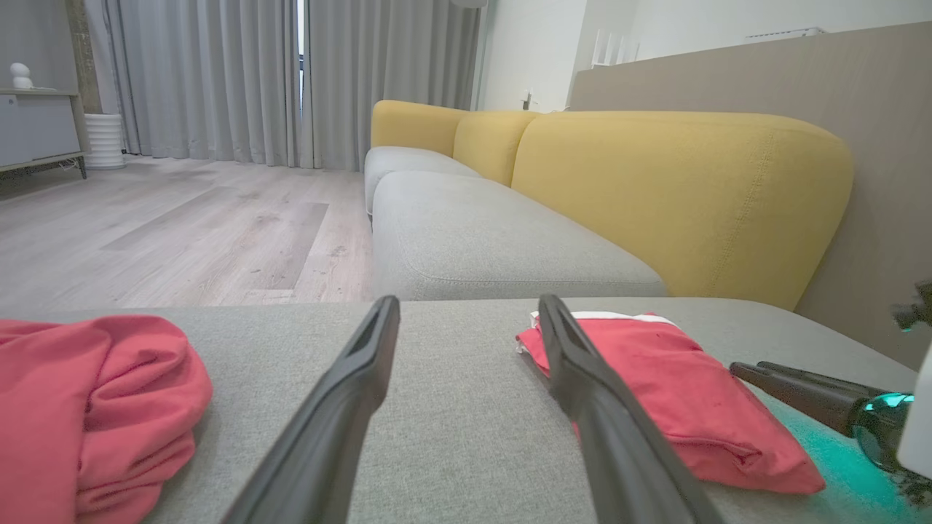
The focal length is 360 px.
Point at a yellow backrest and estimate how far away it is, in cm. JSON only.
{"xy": [713, 190], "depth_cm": 69.1}
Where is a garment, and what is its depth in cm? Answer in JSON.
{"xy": [736, 446], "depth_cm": 19.9}
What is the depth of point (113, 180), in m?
2.081
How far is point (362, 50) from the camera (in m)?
3.010
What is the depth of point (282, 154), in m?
3.160
